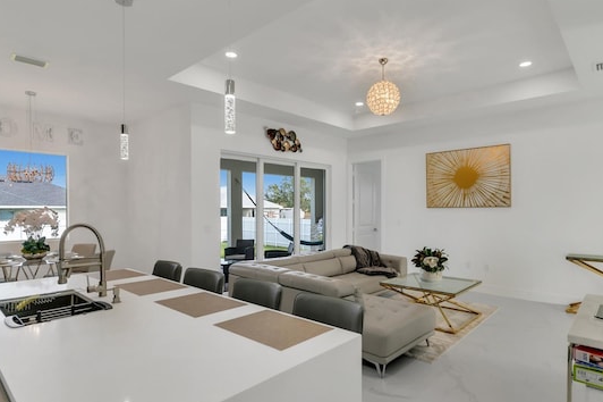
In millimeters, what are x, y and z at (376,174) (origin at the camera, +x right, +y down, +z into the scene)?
(1760, -606, 8095)

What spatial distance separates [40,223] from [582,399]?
5.84 m

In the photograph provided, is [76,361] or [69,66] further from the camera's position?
[69,66]

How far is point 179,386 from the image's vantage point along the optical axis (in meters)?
1.05

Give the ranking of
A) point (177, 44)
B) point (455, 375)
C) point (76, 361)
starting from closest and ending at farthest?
point (76, 361), point (455, 375), point (177, 44)

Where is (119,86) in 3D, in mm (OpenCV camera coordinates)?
(-2262, -1412, 4532)

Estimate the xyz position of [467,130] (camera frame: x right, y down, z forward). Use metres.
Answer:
(2.84, -1.20, 5.92)

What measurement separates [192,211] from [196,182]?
430 millimetres

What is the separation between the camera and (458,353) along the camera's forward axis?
3188mm

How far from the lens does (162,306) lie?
1977 mm

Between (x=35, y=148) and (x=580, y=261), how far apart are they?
8155 millimetres

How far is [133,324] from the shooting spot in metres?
1.65

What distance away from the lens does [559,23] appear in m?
2.85

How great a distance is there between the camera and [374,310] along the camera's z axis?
10.7ft

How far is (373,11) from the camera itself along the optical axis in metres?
3.28

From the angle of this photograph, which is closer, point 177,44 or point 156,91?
point 177,44

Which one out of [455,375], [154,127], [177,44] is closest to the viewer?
[455,375]

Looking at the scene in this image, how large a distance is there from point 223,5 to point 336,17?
117 cm

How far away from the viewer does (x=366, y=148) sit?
736cm

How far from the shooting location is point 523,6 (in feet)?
10.3

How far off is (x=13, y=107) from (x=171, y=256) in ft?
10.6

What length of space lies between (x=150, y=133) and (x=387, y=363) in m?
5.11

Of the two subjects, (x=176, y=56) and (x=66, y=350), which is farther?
(x=176, y=56)
